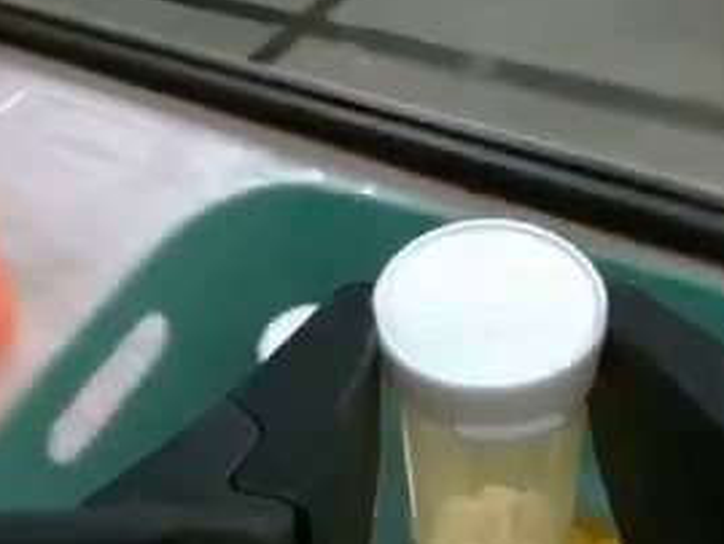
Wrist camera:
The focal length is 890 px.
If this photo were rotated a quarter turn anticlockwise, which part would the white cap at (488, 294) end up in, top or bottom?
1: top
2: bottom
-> 1: top
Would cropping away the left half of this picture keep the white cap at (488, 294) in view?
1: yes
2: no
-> 1: yes
